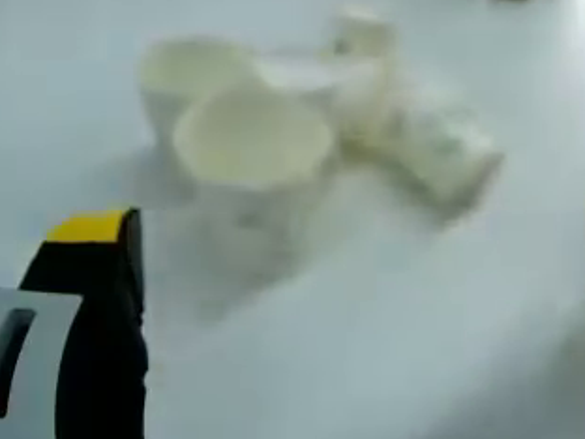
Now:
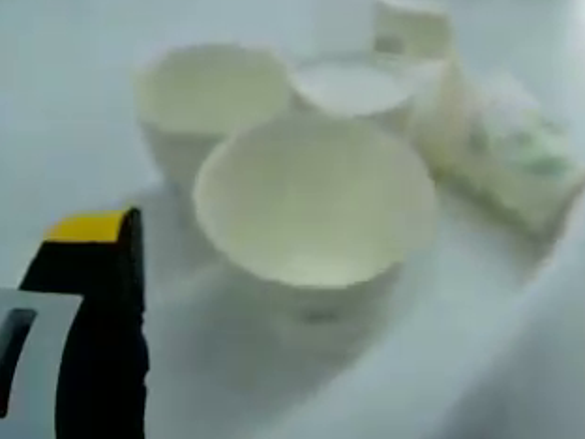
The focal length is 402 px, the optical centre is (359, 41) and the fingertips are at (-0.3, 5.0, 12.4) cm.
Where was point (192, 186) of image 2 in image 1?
[173, 134]
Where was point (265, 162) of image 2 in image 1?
[228, 117]
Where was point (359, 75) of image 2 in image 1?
[305, 65]
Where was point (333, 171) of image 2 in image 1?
[270, 127]
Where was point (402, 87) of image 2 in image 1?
[334, 76]
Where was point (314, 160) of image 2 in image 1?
[258, 119]
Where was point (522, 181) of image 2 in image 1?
[430, 158]
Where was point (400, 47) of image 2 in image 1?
[349, 48]
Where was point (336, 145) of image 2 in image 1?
[276, 110]
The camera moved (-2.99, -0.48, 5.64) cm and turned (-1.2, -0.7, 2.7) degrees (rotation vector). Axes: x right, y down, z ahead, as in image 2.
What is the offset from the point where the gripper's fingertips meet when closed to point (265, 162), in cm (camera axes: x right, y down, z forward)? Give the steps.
Same point in image 1: (228, 117)
Lens distortion: small
Without the rotation = (228, 117) rotated by (1.2, 0.7, -2.7) degrees = (237, 114)
Disparity in y = 114 - 162 = -48 px
Pixels from centre = 114 - 41 = 73 px
Depth = (focal length * move down - pixels from centre * move ahead) / disparity = (402 * (-0.48) - 73 * 5.64) / (-48) = (-192.96 - 411.72) / (-48) = -604.68 / (-48) = 12.6 cm
Right of the camera ~ -3.1 cm
Down from the camera ~ 4.0 cm
From the fingertips = (right, down, depth) - fingertips = (-3.1, 4.0, 12.6) - (-0.3, 5.0, 12.4) = (-2.8, -1.0, 0.2) cm
Would the fingertips close on that exact spot? maybe
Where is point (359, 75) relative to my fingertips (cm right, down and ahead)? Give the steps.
Same point in image 1: (305, 65)
Lens distortion: small
Without the rotation = (305, 65) rotated by (1.2, 0.7, -2.7) degrees = (311, 59)
Disparity in x = 311 - 359 = -48 px
Pixels from centre = 311 - 359 = -48 px
Depth = (focal length * move right - pixels from centre * move ahead) / disparity = (402 * (-2.99) - (-48) * 5.64) / (-48) = (-1201.98 - (-270.72)) / (-48) = -931.26 / (-48) = 19.4 cm
Right of the camera = (x - centre x) * depth / focal length = (359 - 359) * 19.4 / 402 = 0.0 cm
Down from the camera = (y - centre y) * depth / focal length = (75 - 41) * 19.4 / 402 = 1.6 cm
From the fingertips = (right, down, depth) - fingertips = (0.0, 1.6, 19.4) - (-0.3, 5.0, 12.4) = (0.3, -3.4, 7.0) cm
Would the fingertips close on that exact spot? no
